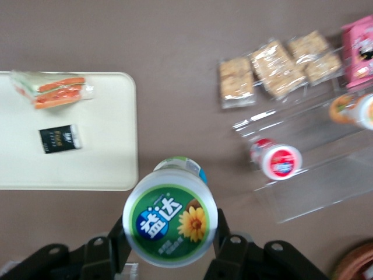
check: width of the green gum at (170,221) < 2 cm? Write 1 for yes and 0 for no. 0
